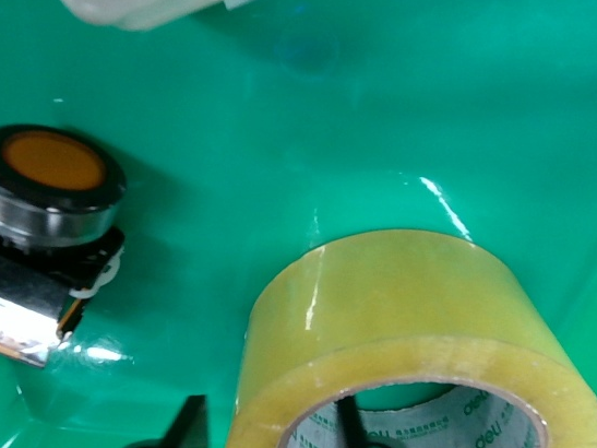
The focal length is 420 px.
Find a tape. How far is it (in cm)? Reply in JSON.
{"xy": [415, 306], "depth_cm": 11.1}
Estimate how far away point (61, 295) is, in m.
0.115
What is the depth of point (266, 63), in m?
0.107
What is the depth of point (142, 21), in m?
0.071
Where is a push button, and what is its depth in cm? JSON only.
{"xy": [50, 174], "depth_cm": 10.2}
